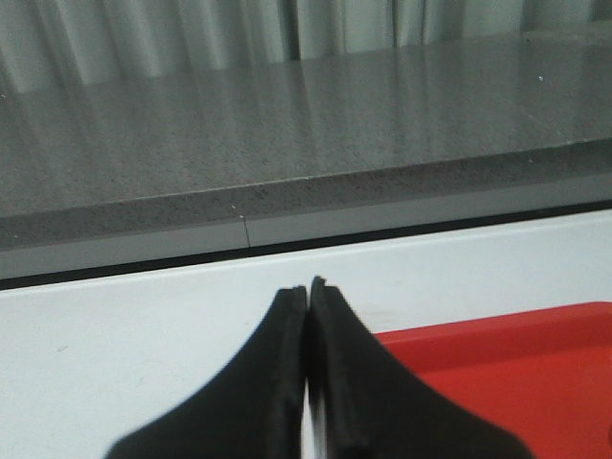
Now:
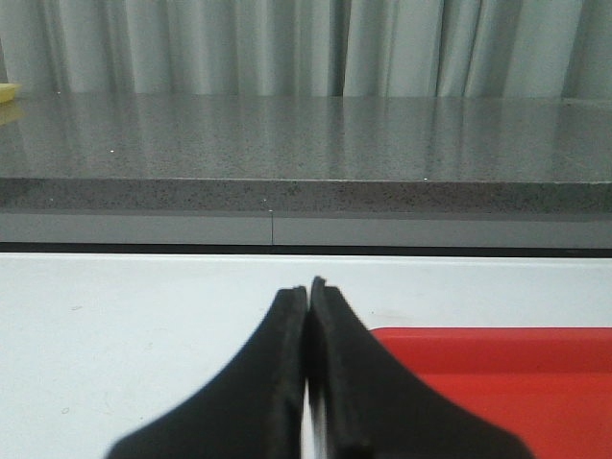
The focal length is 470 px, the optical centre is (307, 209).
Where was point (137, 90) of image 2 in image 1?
[86, 81]
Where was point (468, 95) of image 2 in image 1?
[427, 41]
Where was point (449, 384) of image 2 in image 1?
[432, 380]
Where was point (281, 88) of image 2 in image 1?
[235, 60]
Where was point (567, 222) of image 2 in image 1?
[533, 186]
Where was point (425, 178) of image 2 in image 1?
[390, 162]
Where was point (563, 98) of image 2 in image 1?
[522, 32]
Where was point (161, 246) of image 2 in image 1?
[137, 263]
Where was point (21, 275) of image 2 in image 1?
[1, 318]
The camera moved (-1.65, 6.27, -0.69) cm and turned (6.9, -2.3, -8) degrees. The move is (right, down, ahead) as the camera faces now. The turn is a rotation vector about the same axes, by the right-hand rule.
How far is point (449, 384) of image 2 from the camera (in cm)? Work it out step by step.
In image 1: (432, 380)
Lens distortion: small
Corrected for the turn = (432, 380) rotated by (-6.9, 2.3, 8) degrees = (429, 468)
Parallax in y = 468 - 384 = 84 px
Pixels from centre = 468 - 209 = 259 px
Depth = (focal length * move down - pixels from centre * move ahead) / parallax = (470 * 6.27 - 259 * (-0.69)) / 84 = (2946.9 - (-178.71)) / 84 = 3125.61 / 84 = 37.2 cm
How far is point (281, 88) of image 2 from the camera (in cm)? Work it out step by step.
In image 1: (235, 60)
Lens distortion: small
Corrected for the turn = (235, 60) rotated by (-6.9, 2.3, 8) degrees = (273, 114)
Parallax in y = 114 - 88 = 26 px
Pixels from centre = 114 - 209 = -95 px
Depth = (focal length * move down - pixels from centre * move ahead) / parallax = (470 * 6.27 - (-95) * (-0.69)) / 26 = (2946.9 - 65.55) / 26 = 2881.35 / 26 = 110.8 cm
